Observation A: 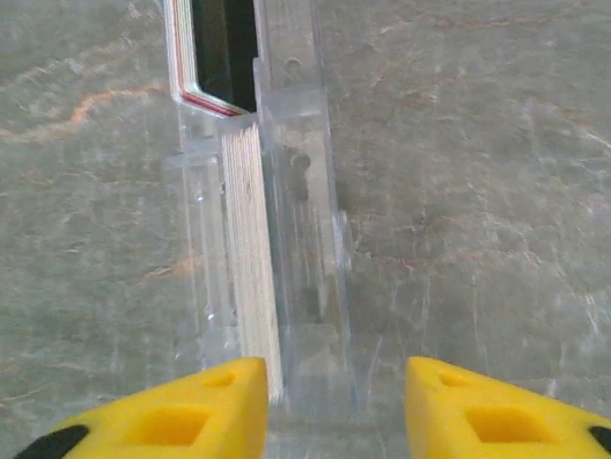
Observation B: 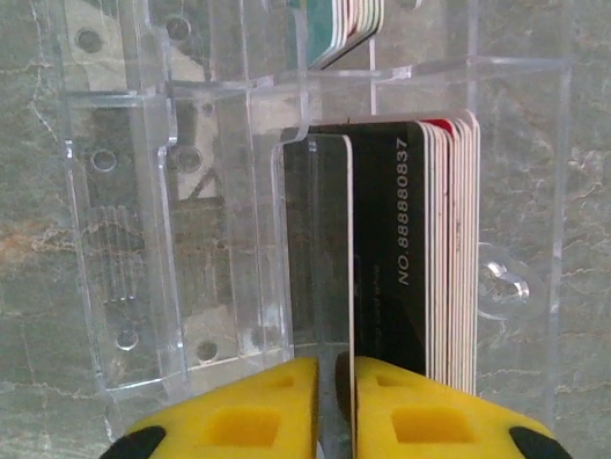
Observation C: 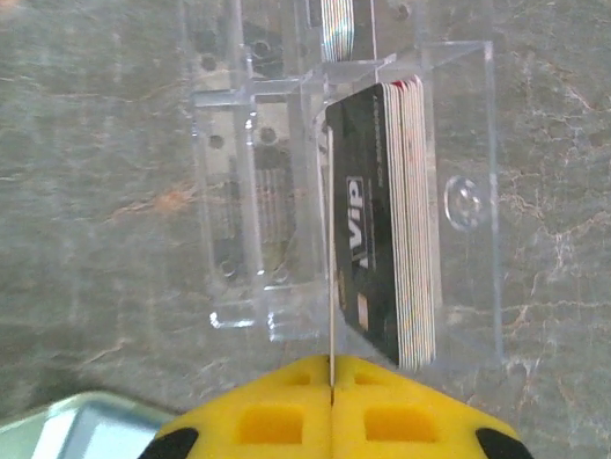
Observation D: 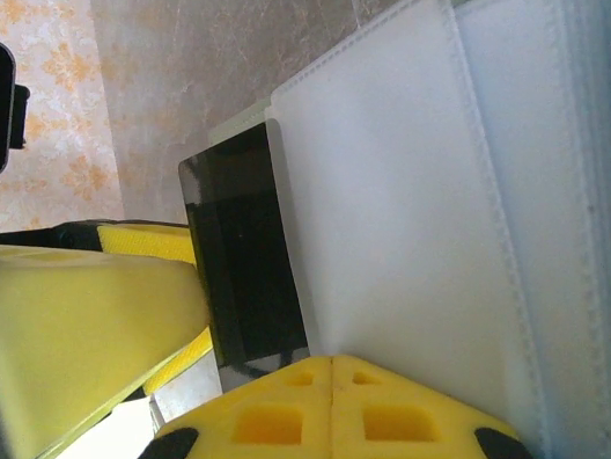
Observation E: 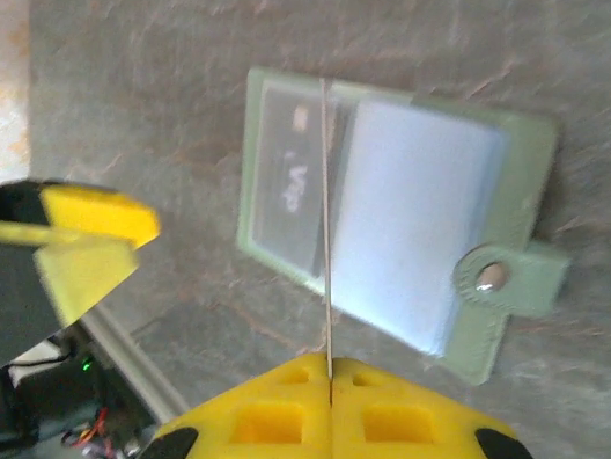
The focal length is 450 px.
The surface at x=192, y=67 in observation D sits eight inches from the camera.
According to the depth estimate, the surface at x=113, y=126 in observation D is twenty inches from the camera.
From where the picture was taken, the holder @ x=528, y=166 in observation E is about six inches away.
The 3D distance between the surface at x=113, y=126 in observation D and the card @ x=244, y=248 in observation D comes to eighteen inches.
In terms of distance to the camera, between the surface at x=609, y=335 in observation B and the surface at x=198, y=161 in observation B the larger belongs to the surface at x=609, y=335 in observation B.
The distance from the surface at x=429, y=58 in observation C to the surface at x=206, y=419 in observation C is eight inches.
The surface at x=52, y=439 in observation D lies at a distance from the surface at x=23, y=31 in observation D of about twenty-five inches.
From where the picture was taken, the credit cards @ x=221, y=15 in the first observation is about six inches away.
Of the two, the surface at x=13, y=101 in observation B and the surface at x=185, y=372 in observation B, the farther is the surface at x=185, y=372 in observation B.
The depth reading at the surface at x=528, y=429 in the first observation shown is three inches.
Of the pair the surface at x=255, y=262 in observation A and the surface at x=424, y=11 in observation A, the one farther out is the surface at x=424, y=11 in observation A.
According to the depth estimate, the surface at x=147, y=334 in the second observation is seven inches from the camera.
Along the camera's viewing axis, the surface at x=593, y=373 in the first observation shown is eight inches out.
